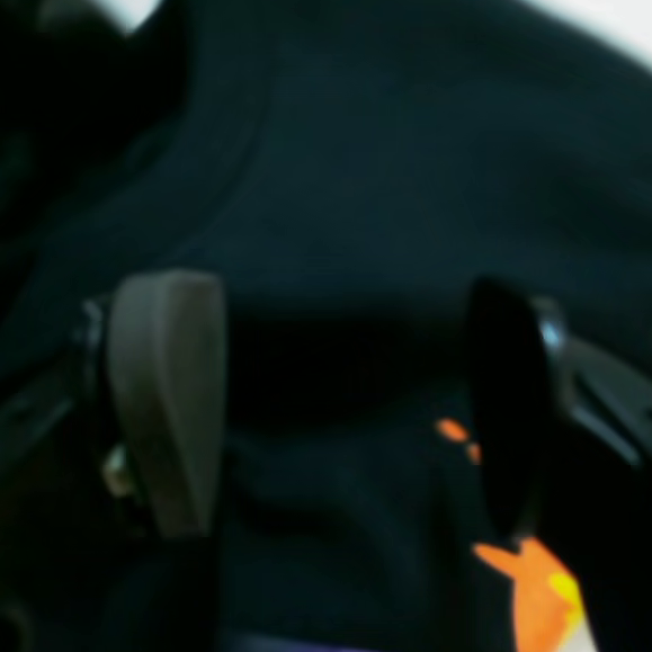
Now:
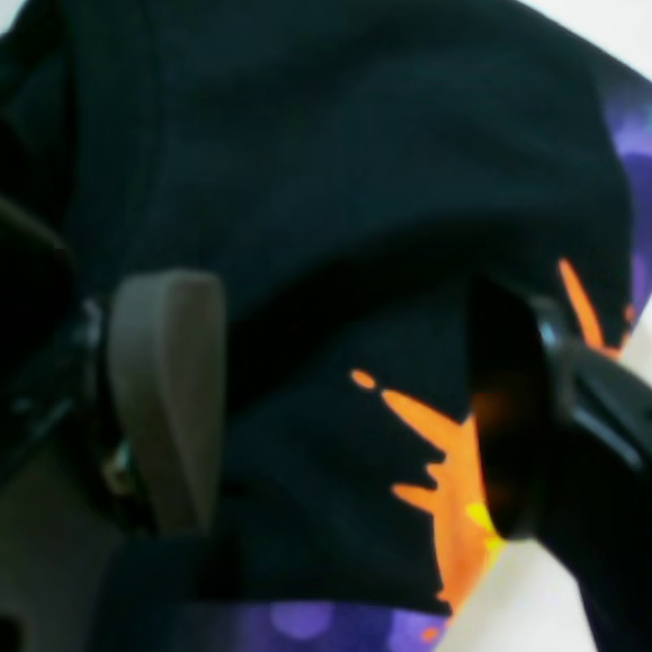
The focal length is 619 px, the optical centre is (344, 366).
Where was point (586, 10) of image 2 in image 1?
out of view
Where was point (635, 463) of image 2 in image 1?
on the gripper
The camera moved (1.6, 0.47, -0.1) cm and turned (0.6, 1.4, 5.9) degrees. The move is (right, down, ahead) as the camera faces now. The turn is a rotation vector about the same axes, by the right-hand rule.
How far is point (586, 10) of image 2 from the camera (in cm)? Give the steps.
Same point in image 1: out of view, so can't triangulate
Depth ≈ 25.0 cm
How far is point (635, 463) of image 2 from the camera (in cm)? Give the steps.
Same point in image 1: it moves with the camera, so can't triangulate
Depth ≈ 7.1 cm
